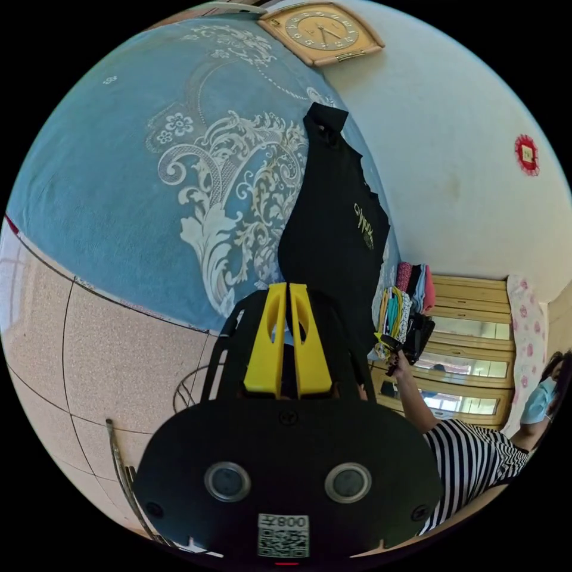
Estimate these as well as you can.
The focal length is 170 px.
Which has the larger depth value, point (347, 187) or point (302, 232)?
Point (347, 187)

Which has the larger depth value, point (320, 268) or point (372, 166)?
Point (372, 166)

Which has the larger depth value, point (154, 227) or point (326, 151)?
Point (326, 151)

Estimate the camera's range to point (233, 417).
4.6 cm

